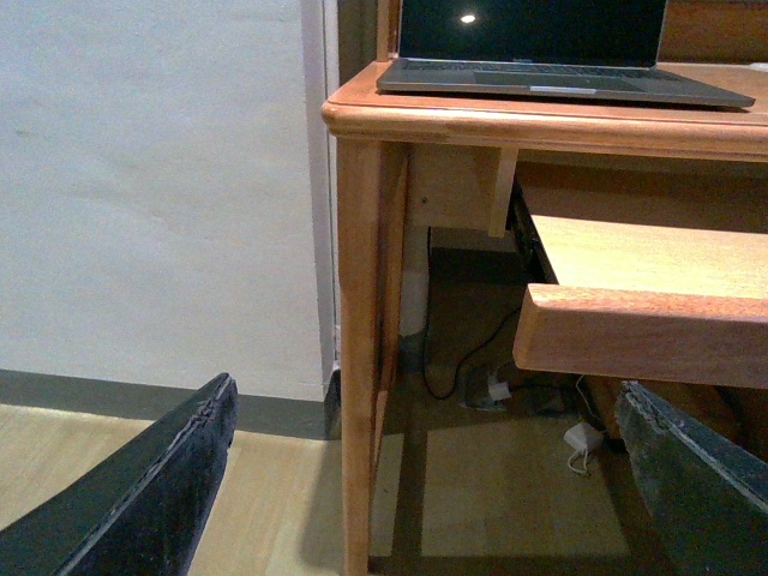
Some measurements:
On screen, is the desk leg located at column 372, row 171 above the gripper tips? yes
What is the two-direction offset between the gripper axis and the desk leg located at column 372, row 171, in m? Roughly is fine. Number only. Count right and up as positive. (-0.02, -0.04)
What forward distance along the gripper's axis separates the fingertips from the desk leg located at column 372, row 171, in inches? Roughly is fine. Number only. 13
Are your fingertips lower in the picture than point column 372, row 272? yes
